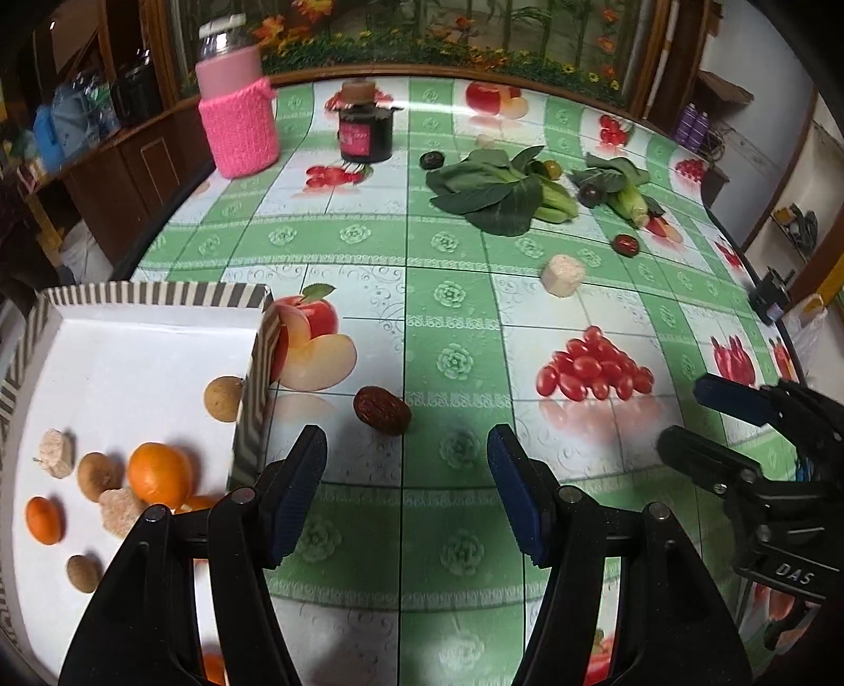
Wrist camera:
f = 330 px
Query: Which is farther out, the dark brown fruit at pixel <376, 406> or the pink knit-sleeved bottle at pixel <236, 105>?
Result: The more distant is the pink knit-sleeved bottle.
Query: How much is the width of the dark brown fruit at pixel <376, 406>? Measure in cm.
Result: It measures about 1.8 cm.
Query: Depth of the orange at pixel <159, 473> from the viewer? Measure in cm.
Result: 10.4 cm.
